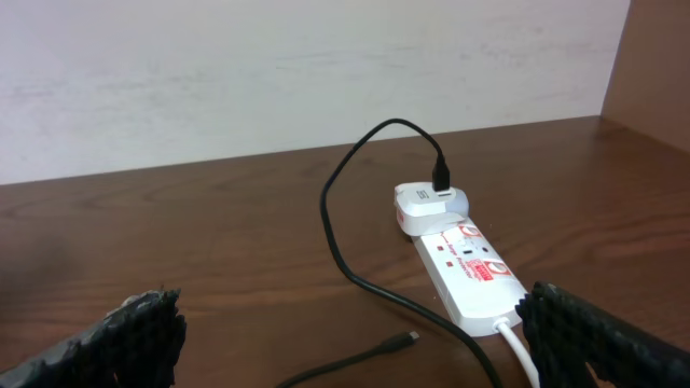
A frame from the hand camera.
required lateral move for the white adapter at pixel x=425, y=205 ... Right
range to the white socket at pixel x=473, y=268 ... 30.3 cm
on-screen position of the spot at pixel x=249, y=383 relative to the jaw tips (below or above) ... Below
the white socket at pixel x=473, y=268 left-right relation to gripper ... Right
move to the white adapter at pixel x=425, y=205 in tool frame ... Right: 8.0 cm, down: 8.2 cm, forward: 23.5 cm
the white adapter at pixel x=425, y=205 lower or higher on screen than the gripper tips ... Higher
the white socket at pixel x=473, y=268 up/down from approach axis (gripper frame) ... Down: 11.5 cm
